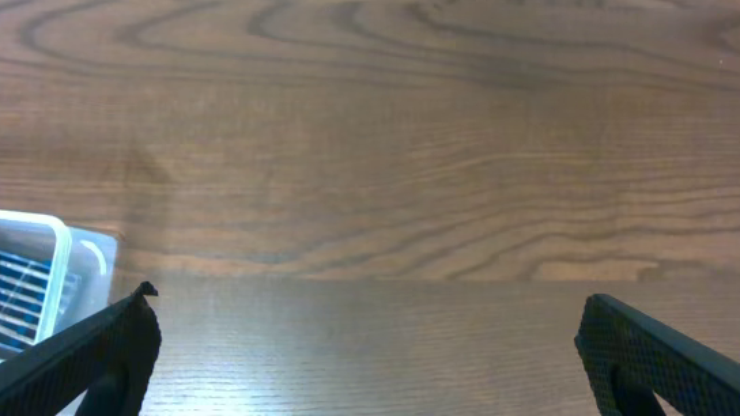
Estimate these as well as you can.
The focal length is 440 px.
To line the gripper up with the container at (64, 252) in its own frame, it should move 22.4 centimetres to the left and 11.9 centimetres down.
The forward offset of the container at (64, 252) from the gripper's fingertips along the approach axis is 19.6 centimetres.
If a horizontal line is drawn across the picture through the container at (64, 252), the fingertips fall below it.
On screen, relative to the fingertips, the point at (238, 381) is lower.
